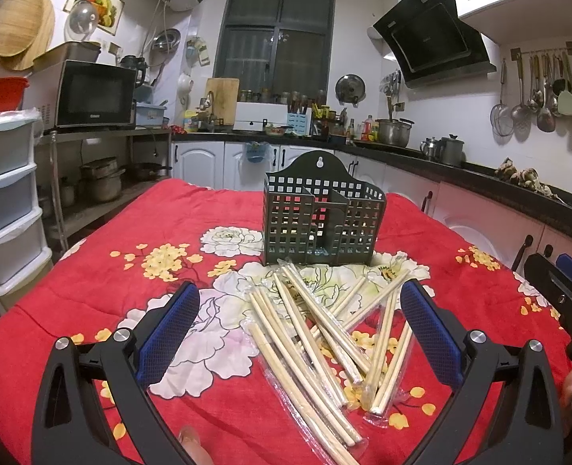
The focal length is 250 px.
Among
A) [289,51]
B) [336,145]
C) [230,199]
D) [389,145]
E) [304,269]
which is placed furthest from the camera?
[289,51]

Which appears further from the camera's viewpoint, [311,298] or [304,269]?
[304,269]

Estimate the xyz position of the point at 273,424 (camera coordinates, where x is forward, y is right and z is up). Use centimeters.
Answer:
(13.4, -1.1, -13.7)

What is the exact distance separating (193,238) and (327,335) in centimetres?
27.7

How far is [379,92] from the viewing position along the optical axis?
2.03 metres

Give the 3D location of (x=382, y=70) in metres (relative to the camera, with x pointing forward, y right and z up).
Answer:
(1.956, 0.969, 1.644)

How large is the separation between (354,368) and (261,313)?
0.11 m

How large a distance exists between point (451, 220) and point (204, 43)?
2.49m

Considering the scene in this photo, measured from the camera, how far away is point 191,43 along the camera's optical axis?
1628mm

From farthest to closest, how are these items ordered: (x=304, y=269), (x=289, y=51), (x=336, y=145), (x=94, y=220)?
(x=289, y=51) > (x=336, y=145) > (x=94, y=220) > (x=304, y=269)

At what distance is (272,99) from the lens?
212.2cm

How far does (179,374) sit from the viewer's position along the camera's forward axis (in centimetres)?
16.1

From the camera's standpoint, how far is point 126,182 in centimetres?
131.1

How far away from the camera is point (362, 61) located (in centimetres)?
193.8

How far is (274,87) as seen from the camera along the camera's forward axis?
2127 millimetres

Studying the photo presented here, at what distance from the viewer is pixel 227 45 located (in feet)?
6.44

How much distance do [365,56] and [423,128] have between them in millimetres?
1157

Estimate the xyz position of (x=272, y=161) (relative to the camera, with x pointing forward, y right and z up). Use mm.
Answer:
(1753, -103, 523)

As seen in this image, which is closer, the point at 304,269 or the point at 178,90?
the point at 304,269

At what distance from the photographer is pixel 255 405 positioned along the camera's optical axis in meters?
0.15

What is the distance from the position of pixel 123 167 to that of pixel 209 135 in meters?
0.69

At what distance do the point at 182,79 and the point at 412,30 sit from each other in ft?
6.16
